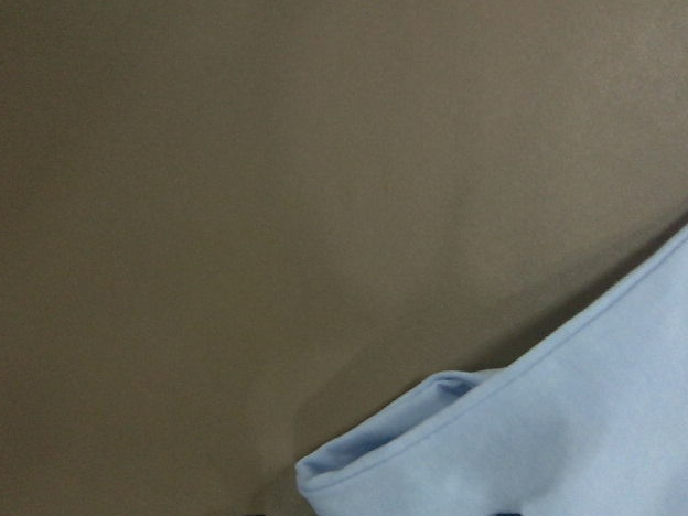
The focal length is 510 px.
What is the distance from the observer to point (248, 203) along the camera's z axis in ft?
0.534

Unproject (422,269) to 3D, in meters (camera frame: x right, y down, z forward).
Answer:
(0.026, 0.004, 0.167)

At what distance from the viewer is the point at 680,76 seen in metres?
0.177

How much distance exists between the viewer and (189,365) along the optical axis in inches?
6.28

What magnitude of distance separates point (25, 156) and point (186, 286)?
63 mm

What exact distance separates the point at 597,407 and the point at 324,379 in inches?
3.51

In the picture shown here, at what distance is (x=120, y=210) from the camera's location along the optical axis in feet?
0.522

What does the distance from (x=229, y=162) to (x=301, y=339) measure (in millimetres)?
60

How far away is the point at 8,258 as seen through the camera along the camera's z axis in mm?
155

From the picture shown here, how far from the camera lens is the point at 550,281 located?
17.1cm

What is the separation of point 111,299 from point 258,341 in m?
0.047

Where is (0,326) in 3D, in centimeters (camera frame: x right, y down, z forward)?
(-10.4, 2.1, 15.5)

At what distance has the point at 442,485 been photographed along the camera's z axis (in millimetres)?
163

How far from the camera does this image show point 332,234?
16.5cm

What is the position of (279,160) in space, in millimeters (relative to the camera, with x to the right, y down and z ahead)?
(-21, -31, 164)

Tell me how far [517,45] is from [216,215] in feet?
0.376

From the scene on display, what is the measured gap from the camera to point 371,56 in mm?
168

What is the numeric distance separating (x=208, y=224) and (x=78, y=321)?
0.161ft
